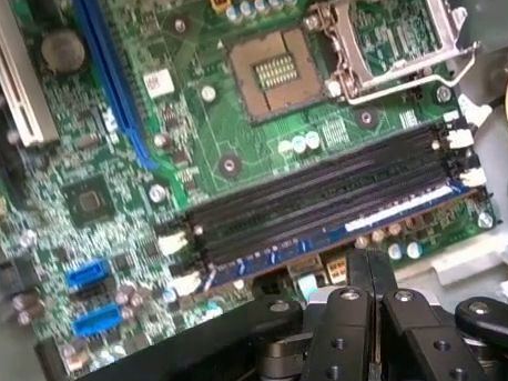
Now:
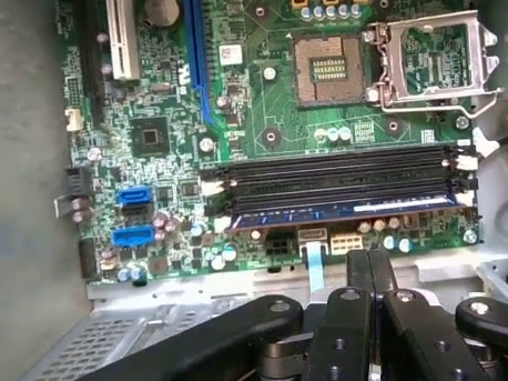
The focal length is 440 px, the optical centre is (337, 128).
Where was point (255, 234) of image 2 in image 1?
[239, 284]
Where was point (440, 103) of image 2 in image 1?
[413, 78]
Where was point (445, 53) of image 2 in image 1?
[404, 20]
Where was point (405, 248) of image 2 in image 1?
[415, 253]
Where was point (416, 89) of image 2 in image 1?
[382, 69]
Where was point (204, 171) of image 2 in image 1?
[161, 225]
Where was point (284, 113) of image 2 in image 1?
[237, 135]
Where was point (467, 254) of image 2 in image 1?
[488, 241]
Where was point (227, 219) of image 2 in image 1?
[199, 275]
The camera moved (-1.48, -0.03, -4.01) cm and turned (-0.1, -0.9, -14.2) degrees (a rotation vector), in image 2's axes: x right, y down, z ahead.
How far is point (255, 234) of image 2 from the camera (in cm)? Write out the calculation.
Same point in image 1: (239, 284)
Lens distortion: small
Without the rotation = (239, 284) rotated by (0.1, 0.9, 14.2) degrees = (211, 255)
Shift in x = 211 - 255 = -44 px
Pixels from centre = 211 - 337 = -126 px
Depth = (focal length × move right - pixels from centre × move ahead) / shift = (440 × (-1.48) - (-126) × (-4.01)) / (-44) = (-651.2 - 505.26) / (-44) = -1156.46 / (-44) = 26.3 cm
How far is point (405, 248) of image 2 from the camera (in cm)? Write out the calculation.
Same point in image 1: (415, 253)
Lens distortion: small
Without the rotation = (415, 253) rotated by (0.1, 0.9, 14.2) degrees = (389, 269)
Shift in y = 269 - 248 = 21 px
Pixels from centre = 269 - 128 = 141 px
Depth = (focal length × move down - pixels from centre × move ahead) / shift = (440 × (-0.03) - 141 × (-4.01)) / 21 = (-13.2 - (-565.41)) / 21 = 552.21 / 21 = 26.3 cm
